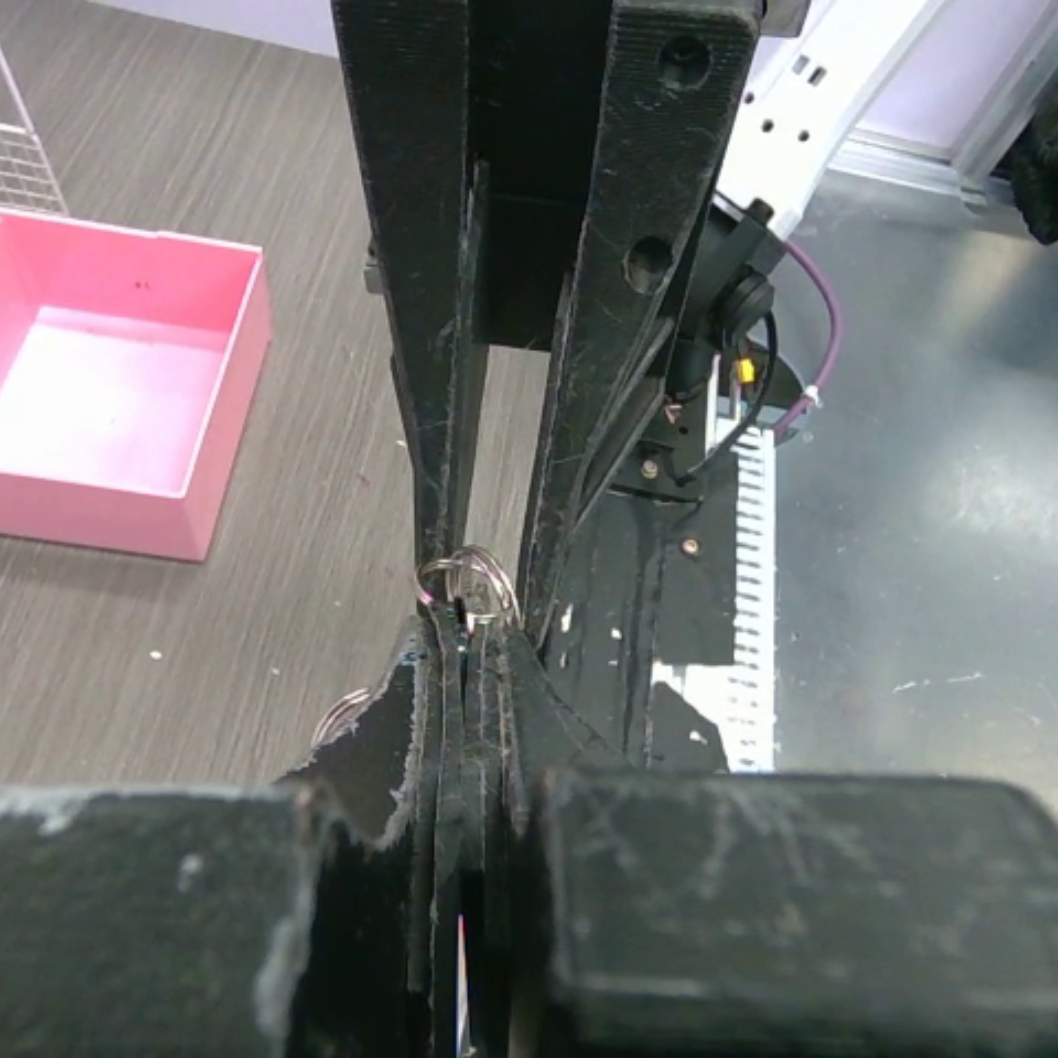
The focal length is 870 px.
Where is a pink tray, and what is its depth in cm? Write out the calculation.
Pixel: (71, 408)
Endpoints: (50, 538), (95, 226)
Size in pixels = sqrt((95 - 50)^2 + (538 - 226)^2) = 315 px
True size ≈ 17.8 cm
Depth = focal length * true size / size in pixels = 870 * 17.8 / 315 = 49.2 cm
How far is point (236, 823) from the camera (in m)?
0.034
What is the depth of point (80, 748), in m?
0.419
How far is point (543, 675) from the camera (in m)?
0.118
